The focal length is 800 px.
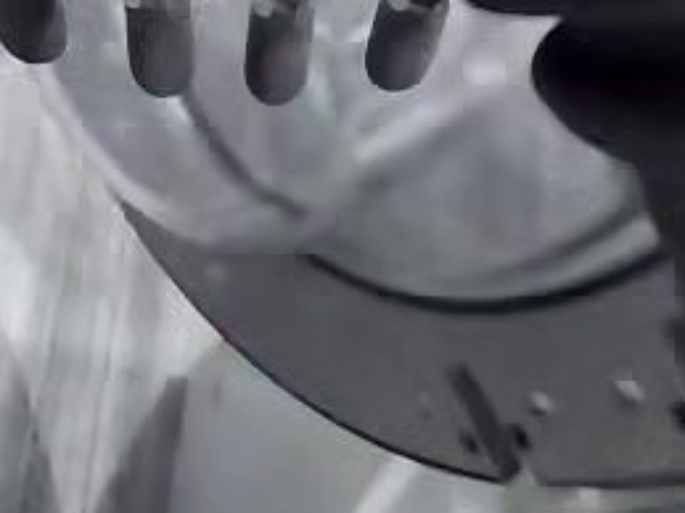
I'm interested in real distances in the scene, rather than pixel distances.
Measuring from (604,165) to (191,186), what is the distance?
0.18 metres

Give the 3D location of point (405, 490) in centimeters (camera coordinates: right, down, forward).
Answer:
(2.9, 10.8, 38.3)

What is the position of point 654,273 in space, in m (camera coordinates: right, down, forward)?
(0.086, 0.004, 0.225)

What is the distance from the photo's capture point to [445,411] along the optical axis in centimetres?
30.1

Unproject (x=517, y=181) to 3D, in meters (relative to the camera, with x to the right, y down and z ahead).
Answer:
(0.053, -0.023, 0.244)

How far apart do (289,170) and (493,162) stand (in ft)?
0.29

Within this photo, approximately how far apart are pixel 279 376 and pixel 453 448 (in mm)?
94

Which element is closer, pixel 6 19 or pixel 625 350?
pixel 6 19

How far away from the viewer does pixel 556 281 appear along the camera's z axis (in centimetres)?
24.6

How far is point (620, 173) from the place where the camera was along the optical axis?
218mm

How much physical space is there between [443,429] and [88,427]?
0.40 m

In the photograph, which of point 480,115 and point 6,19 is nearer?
point 6,19

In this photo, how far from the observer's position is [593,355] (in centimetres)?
24.8

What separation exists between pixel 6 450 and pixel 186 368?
150 millimetres

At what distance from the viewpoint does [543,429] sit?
0.27 meters

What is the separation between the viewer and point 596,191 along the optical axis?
0.23 meters

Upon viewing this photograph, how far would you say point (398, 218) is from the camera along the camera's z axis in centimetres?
28.3

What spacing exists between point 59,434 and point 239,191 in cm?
36.4

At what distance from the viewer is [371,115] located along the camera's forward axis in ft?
0.89

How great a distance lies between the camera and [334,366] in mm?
334
